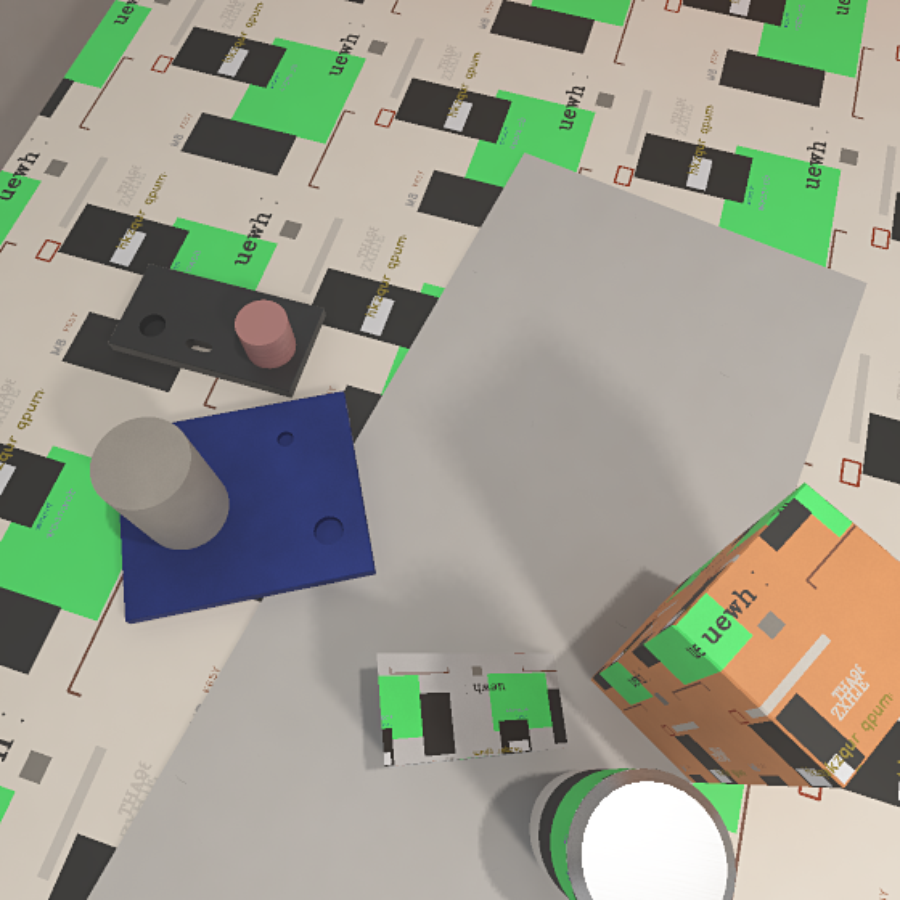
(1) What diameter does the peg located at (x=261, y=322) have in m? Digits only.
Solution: 0.03
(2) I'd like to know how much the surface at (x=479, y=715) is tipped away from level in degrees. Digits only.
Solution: 38
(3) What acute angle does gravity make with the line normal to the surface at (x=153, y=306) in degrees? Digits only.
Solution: 1
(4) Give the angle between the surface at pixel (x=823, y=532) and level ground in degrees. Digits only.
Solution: 0
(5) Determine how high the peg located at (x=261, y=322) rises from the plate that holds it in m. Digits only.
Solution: 0.03
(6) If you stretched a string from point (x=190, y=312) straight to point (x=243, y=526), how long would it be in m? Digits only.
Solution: 0.14
